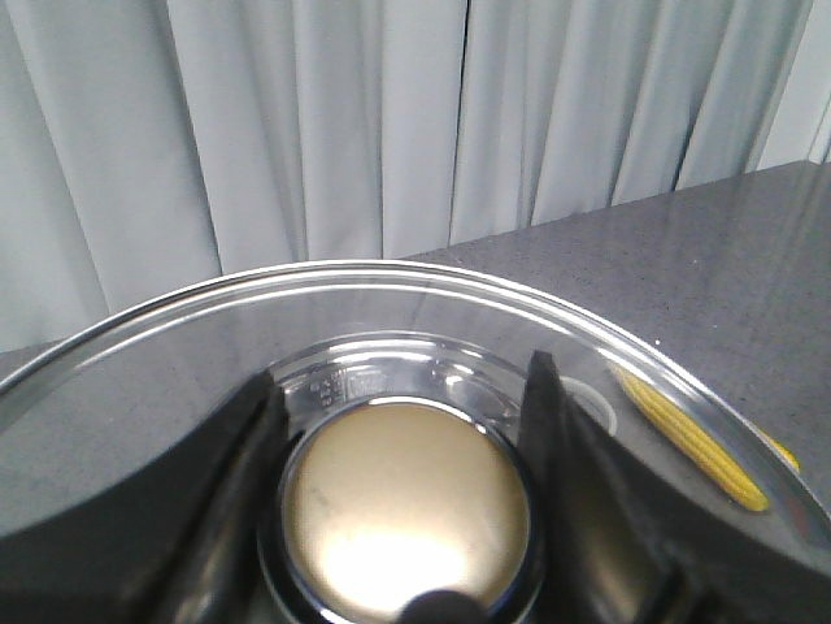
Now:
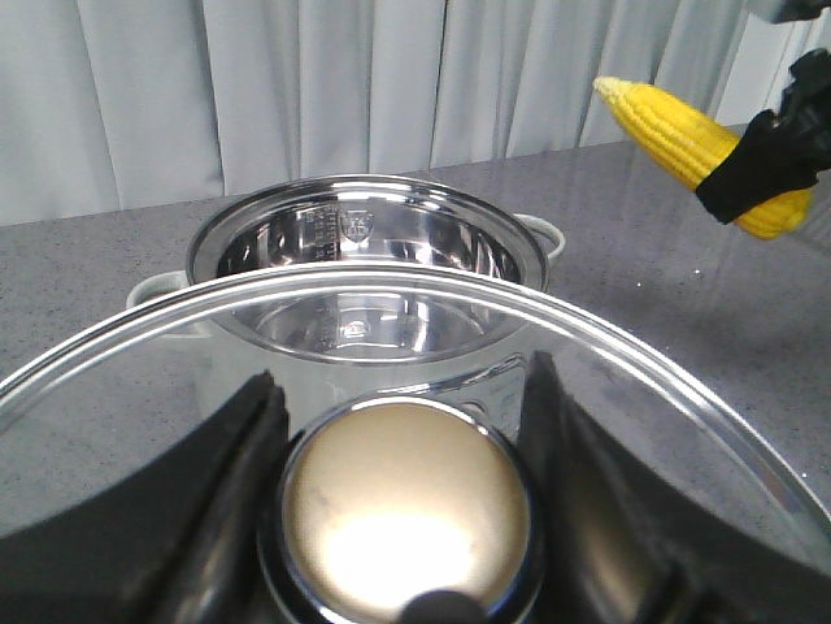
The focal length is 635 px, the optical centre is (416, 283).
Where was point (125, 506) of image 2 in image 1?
on the gripper
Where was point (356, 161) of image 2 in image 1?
[369, 246]
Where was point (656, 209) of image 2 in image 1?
[705, 290]
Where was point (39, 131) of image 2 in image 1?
[16, 259]
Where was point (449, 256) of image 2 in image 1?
hidden
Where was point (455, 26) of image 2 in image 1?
[471, 99]
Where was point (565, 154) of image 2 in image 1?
[596, 215]
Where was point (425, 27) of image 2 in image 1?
[438, 104]
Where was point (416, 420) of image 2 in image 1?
moved
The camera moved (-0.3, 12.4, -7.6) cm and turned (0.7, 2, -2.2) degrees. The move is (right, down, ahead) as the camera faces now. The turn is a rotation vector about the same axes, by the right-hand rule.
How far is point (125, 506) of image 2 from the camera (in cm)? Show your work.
Same point in image 1: it moves with the camera, so can't triangulate
Depth by eye ≈ 7.4 cm
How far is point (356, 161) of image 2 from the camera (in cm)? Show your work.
Same point in image 1: (369, 246)
Lens distortion: small
With the camera's turn undone = (369, 246) rotated by (-0.7, -2, 2.2) degrees = (348, 251)
Disparity in y = 251 − 161 = 90 px
Pixels from centre = 251 − 283 = -32 px
Depth = (focal length × move down − pixels from centre × move ahead) / disparity = (635 × 12.4 − (-32) × (-7.6)) / 90 = (7874 − 243.2) / 90 = 7630.8 / 90 = 84.8 cm
